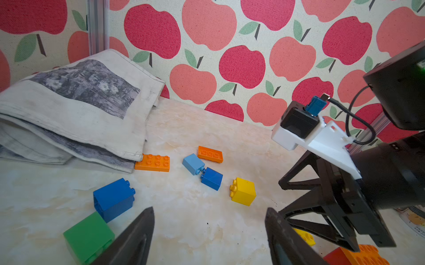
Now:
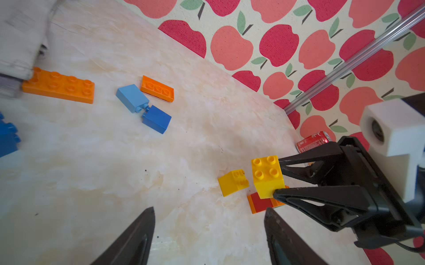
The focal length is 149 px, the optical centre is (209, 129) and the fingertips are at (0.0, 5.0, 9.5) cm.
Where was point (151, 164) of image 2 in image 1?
[211, 218]
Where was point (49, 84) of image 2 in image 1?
[147, 162]
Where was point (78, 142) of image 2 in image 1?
[162, 200]
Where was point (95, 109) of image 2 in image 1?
[171, 175]
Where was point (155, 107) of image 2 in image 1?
[209, 169]
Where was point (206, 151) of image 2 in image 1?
[259, 206]
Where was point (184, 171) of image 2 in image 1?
[240, 225]
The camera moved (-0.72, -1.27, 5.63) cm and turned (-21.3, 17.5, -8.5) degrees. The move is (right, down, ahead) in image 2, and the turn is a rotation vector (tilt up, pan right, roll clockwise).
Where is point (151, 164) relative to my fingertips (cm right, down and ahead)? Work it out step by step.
Same point in image 1: (211, 218)
Lens distortion: small, but non-square pixels can throw off triangulation
Depth ≈ 21.8 cm
Right of the camera ≈ -8.6 cm
Down from the camera ≈ 4.8 cm
From the fingertips = (right, down, depth) - fingertips = (-8.6, 4.8, 21.8) - (0.0, 5.0, 9.5) = (-8.6, -0.2, 12.3) cm
Would closing now pinch that exact spot? no
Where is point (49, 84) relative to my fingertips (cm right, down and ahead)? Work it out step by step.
Same point in image 1: (147, 162)
Lens distortion: small
Without the rotation = (147, 162) rotated by (21.3, -17.5, 8.5) degrees = (83, 91)
Disparity in x = 83 - 49 = 34 px
Pixels from centre = 83 - 209 = -126 px
Depth = (focal length · move right - pixels from centre · move ahead) / disparity = (149 · (-0.72) - (-126) · 5.63) / 34 = (-107.28 - (-709.38)) / 34 = 602.1 / 34 = 17.7 cm
Right of the camera ≈ -19.1 cm
Down from the camera ≈ -5.1 cm
From the fingertips = (right, down, depth) - fingertips = (-19.1, -5.1, 17.7) - (0.0, 5.0, 9.5) = (-19.1, -10.1, 8.2) cm
Would closing now pinch that exact spot? no
